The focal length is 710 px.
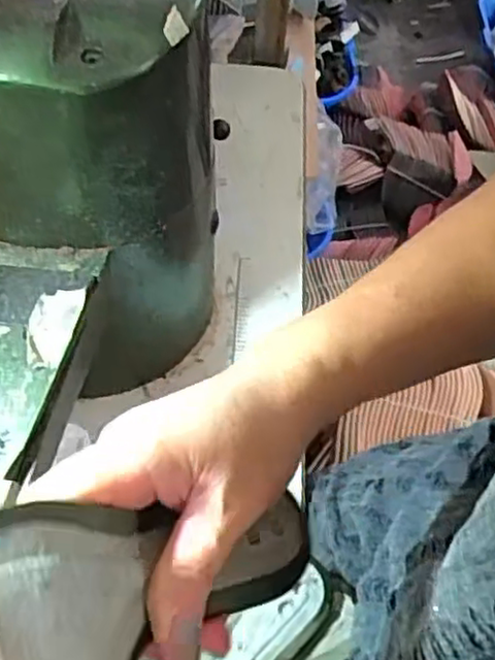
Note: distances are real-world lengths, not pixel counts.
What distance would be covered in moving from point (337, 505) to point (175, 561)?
12.87 inches

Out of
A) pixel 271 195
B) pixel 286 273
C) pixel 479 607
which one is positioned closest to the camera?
pixel 479 607

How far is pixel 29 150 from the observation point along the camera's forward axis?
1.329ft

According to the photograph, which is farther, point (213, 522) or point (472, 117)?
point (472, 117)

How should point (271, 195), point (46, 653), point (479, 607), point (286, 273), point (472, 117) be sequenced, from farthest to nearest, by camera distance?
point (472, 117), point (271, 195), point (286, 273), point (479, 607), point (46, 653)

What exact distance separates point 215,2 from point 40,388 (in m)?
0.77

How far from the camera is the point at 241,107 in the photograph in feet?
2.81

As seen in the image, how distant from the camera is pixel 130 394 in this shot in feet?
2.04

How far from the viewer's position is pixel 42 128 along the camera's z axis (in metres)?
0.40

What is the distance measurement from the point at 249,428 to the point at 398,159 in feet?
5.00

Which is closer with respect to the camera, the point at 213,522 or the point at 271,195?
the point at 213,522

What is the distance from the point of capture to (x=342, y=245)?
1.60m

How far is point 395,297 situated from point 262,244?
42.4 centimetres

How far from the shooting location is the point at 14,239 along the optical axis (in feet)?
1.53

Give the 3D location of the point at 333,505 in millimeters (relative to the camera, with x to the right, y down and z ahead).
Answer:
(66, 135, 556)

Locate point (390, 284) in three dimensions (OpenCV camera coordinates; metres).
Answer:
(0.065, -0.021, 0.327)

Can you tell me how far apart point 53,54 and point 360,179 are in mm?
1400

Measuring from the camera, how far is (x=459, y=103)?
175.5 cm

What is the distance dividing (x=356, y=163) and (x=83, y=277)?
52.54 inches

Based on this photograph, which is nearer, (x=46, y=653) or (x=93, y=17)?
(x=46, y=653)

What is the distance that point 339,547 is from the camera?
1.741 ft

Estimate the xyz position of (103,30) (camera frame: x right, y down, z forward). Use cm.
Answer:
(-8.0, -16.7, 38.6)

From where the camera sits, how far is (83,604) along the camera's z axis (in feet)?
0.69
